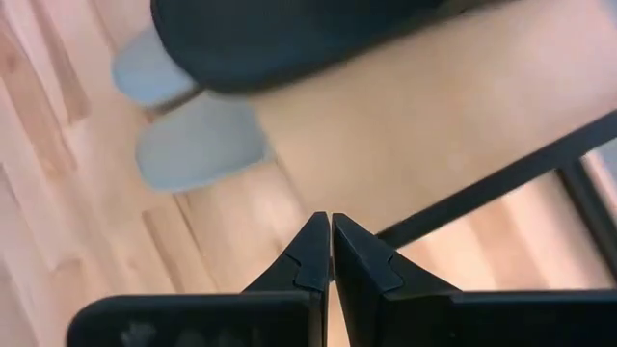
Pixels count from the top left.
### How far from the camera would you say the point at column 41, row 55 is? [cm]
36.3

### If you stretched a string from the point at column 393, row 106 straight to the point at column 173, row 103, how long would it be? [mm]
245

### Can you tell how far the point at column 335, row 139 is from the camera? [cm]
18.4

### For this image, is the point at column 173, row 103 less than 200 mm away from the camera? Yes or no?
No

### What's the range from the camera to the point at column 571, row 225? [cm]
30.9

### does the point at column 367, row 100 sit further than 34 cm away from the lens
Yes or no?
No

